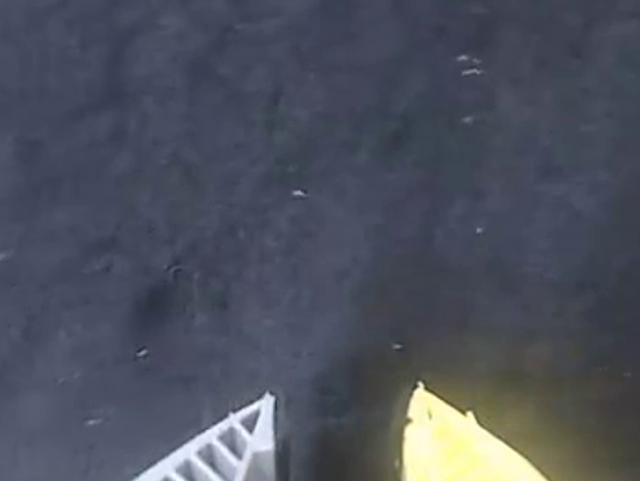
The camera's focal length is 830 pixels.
At what distance from the camera does the surface at (x=274, y=87) appear?
1) 14.2 centimeters
2) 7.0 centimeters
3) 3.5 centimeters
1

Between the surface at (x=503, y=87) and the surface at (x=353, y=434), how far is it?
1) 6.2 centimeters
2) 4.2 centimeters
3) 9.3 centimeters
1

What's the length of the vector from the surface at (x=274, y=87) to the surface at (x=437, y=169)?
1) 1.6 centimeters
2) 0.9 centimeters
3) 3.0 centimeters
3

I want to know how far the surface at (x=439, y=199) is from the camera.
1) 5.2 centimeters
2) 8.5 centimeters
3) 22.3 centimeters
4) 13.8 centimeters
4

